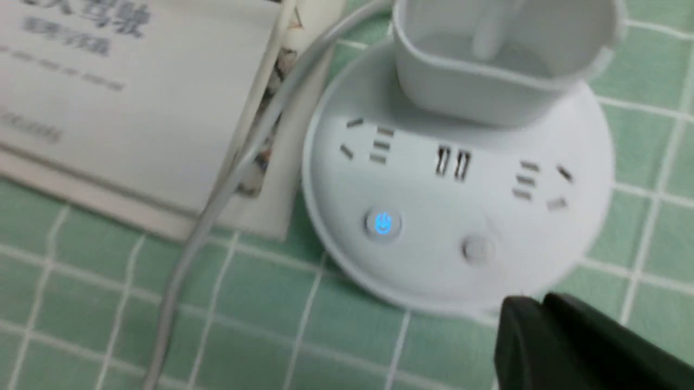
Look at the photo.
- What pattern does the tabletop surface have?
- A grid of pale lines
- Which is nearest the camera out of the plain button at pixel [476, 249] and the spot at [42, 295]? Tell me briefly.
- Going with the plain button at pixel [476, 249].
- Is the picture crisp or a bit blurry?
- A bit blurry
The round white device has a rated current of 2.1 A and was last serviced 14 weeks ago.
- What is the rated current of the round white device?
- The round white device has a rated current of 2.1 A.
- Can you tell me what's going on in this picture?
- A round, pale device with two buttons and a cup-like container on it sits on a green gridded surface, beside a grey cable and some printed books or papers, with a dark gripper tip at the bottom edge.
